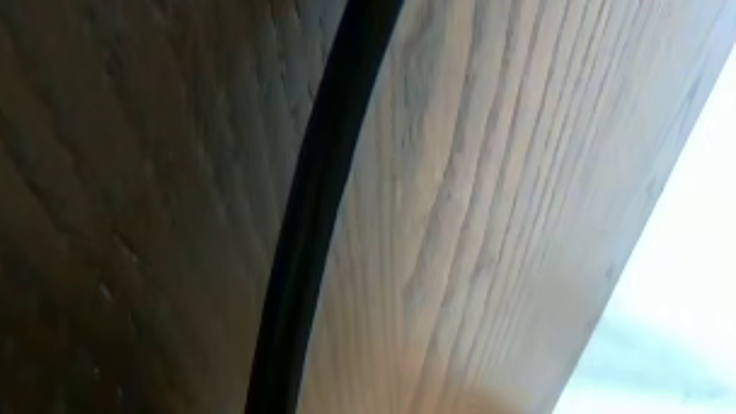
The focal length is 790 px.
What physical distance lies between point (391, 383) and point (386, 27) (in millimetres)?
112

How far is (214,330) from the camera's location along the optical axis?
8.5 cm

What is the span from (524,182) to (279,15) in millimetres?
126

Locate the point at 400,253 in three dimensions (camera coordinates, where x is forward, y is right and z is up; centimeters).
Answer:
(13.0, 0.5, -0.7)

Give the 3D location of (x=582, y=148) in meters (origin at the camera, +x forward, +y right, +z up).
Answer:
(0.228, 0.058, 0.016)

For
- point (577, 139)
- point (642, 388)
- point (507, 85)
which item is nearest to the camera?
point (507, 85)

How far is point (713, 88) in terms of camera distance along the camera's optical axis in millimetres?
535

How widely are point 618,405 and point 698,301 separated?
314 millimetres

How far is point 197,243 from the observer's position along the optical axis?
0.072 meters

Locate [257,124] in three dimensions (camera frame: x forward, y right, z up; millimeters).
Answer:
(71, -10, 8)

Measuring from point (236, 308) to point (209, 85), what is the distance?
0.033 m

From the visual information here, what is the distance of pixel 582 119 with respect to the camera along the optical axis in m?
0.204

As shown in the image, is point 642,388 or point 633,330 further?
point 642,388

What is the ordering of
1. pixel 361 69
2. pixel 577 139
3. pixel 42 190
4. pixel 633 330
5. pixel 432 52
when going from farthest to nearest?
pixel 633 330, pixel 577 139, pixel 432 52, pixel 361 69, pixel 42 190

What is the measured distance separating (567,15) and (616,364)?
84.2 cm

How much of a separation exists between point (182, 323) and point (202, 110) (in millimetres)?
25

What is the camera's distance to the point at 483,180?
0.152m

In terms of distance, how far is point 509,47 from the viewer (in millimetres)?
123

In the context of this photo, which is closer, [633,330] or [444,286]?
[444,286]

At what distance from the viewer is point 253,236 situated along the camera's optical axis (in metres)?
0.082

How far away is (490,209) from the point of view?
0.168 m

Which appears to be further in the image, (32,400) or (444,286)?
(444,286)

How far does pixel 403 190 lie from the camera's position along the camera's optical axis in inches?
4.50
